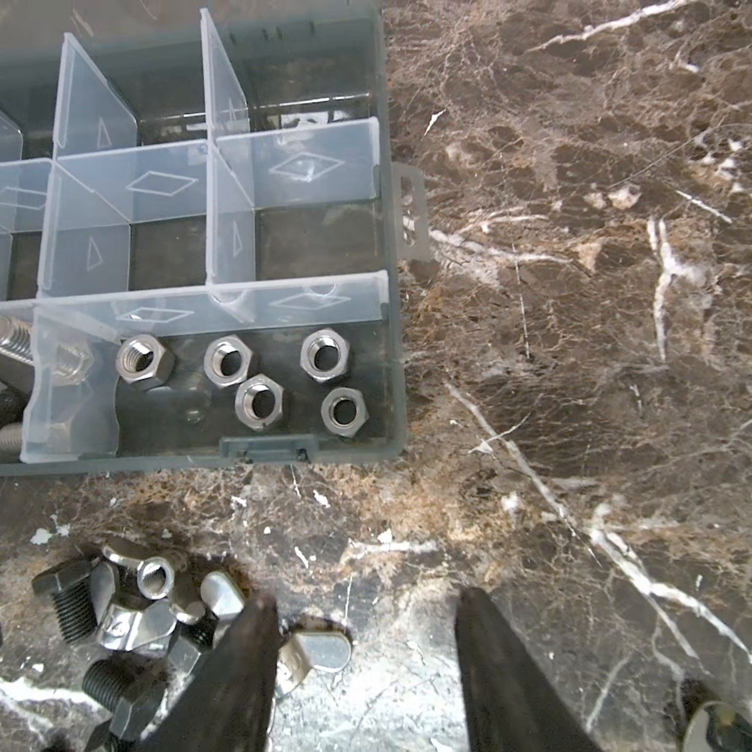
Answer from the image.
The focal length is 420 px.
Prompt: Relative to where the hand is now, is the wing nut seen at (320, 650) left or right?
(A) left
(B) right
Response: A

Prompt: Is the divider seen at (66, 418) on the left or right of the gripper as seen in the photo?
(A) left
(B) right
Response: A

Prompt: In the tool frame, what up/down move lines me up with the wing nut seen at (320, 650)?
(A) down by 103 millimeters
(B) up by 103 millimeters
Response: A

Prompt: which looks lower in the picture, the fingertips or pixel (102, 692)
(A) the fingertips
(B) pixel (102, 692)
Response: B

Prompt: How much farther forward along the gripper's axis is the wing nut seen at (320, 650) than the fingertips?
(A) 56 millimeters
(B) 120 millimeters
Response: A

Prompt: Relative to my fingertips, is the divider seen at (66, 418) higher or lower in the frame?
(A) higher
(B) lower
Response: A

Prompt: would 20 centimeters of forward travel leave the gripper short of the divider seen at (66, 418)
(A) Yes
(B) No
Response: B

